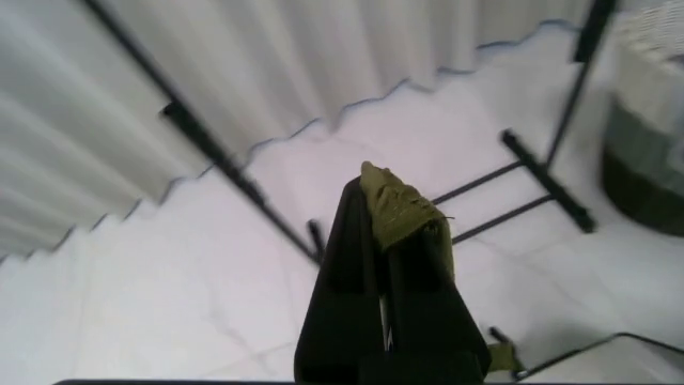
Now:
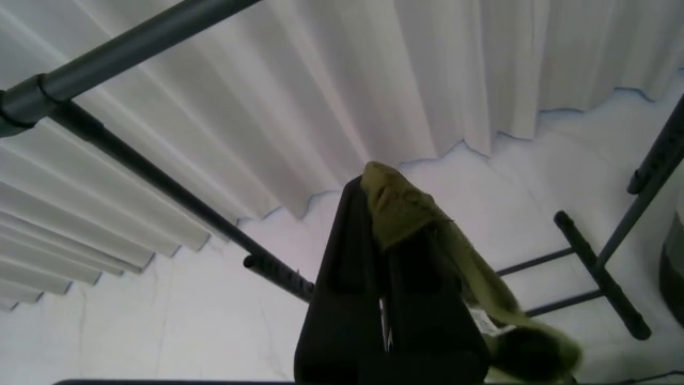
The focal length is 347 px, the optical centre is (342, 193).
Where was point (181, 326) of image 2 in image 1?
[106, 301]
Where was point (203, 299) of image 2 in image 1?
[133, 269]
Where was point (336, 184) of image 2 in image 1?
[281, 132]
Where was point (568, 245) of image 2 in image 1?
[516, 159]
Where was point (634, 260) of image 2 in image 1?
[574, 160]
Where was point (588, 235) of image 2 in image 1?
[532, 147]
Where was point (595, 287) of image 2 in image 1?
[543, 193]
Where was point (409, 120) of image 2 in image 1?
[351, 50]
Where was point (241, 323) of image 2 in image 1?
[178, 286]
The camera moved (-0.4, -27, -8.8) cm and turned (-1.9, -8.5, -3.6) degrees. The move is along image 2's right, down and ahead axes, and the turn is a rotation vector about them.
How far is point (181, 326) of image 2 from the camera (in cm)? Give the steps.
In image 1: (106, 301)
Lens distortion: small
Without the rotation = (106, 301) rotated by (1.9, 8.5, 3.6) degrees = (171, 268)
Parallax in y = 268 - 326 = -58 px
Pixels from centre = 268 - 193 = 75 px
Depth = (focal length * move down - pixels from centre * move ahead) / parallax = (347 * (-27) - 75 * (-8.8)) / (-58) = (-9369 - (-660)) / (-58) = -8709 / (-58) = 150.2 cm
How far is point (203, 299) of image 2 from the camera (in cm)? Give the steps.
In image 1: (133, 269)
Lens distortion: small
Without the rotation = (133, 269) rotated by (1.9, 8.5, 3.6) degrees = (195, 241)
Parallax in y = 241 - 299 = -58 px
Pixels from centre = 241 - 193 = 48 px
Depth = (focal length * move down - pixels from centre * move ahead) / parallax = (347 * (-27) - 48 * (-8.8)) / (-58) = (-9369 - (-422.4)) / (-58) = -8946.6 / (-58) = 154.3 cm
